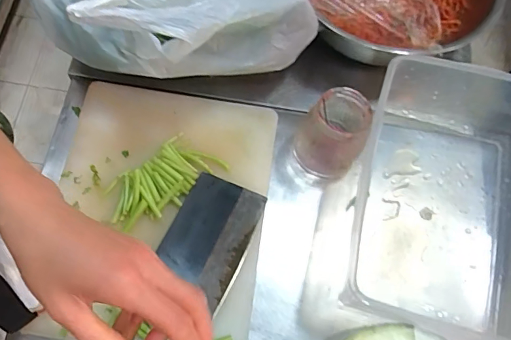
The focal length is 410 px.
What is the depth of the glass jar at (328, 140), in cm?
52.7
